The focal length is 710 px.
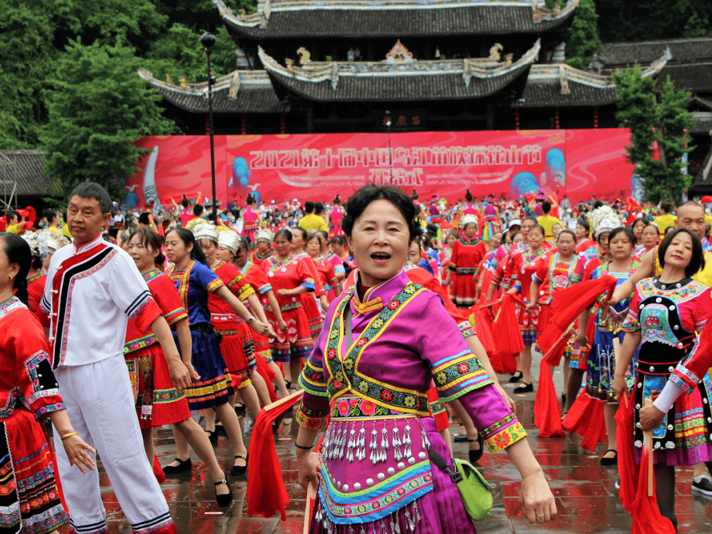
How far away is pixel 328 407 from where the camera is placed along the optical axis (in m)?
2.51

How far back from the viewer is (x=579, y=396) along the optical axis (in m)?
5.83

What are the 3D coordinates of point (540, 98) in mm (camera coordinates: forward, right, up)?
(30184, 7817, 7135)

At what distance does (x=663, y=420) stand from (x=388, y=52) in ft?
105

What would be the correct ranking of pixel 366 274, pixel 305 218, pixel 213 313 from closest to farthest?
pixel 366 274
pixel 213 313
pixel 305 218

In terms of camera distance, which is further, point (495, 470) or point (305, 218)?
point (305, 218)

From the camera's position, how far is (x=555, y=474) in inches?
201

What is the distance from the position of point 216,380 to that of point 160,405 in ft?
2.24

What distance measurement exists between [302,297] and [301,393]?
509 centimetres

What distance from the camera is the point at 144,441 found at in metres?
4.83

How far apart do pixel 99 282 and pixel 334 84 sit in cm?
2747

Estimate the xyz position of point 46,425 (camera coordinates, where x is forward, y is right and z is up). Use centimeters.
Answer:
(526, -228, -117)

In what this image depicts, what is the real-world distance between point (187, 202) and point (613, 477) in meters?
13.9

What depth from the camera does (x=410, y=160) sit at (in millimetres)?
27178

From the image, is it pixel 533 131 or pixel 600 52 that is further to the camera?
pixel 600 52

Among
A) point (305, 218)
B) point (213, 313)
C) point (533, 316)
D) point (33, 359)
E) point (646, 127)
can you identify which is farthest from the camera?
point (646, 127)

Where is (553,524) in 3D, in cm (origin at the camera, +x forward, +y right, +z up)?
(424, 118, -154)

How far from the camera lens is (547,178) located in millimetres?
26921

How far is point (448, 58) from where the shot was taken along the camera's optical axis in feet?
114

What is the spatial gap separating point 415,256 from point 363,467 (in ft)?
9.59

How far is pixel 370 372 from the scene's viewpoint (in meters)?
2.19

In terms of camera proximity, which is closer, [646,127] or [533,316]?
[533,316]

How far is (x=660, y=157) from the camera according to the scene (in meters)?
24.9
